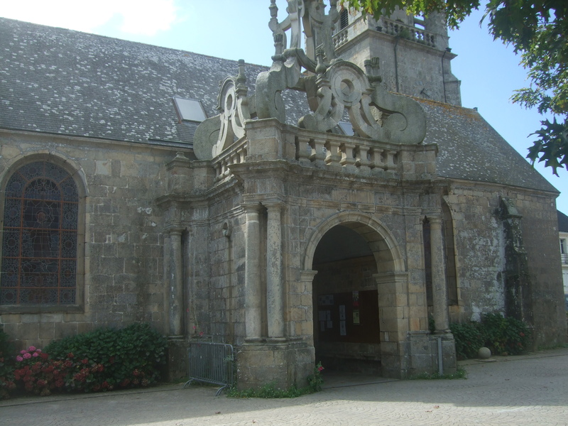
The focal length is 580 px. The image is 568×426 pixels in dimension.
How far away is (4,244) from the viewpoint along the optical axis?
12258 mm

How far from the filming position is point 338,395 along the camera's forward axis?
10.2 meters

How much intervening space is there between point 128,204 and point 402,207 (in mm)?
6168

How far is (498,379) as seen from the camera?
1184 centimetres

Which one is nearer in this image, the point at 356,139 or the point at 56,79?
the point at 356,139

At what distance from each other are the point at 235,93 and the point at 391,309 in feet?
18.6

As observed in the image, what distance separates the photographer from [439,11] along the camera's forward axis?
737cm

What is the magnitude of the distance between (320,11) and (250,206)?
5.34 meters

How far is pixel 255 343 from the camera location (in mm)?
10375

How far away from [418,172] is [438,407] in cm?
560

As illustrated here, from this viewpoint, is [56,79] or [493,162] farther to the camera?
[493,162]

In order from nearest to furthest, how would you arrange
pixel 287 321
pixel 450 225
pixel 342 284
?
pixel 287 321, pixel 342 284, pixel 450 225

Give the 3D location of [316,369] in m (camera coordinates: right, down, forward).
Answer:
(0.59, 2.86, 10.68)

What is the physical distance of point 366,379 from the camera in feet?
40.6

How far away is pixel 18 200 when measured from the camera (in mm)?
12562

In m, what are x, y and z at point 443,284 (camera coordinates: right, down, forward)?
(3.39, 1.52, 12.44)

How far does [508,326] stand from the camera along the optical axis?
57.9 ft

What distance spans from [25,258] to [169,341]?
3523mm

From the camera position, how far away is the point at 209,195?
13000 mm

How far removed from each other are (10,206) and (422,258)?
28.9 feet

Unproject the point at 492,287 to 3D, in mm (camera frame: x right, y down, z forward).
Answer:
(6510, 2340, 18266)

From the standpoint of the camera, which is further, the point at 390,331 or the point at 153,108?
the point at 153,108

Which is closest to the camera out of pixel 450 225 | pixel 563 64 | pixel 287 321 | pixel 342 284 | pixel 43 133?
pixel 563 64
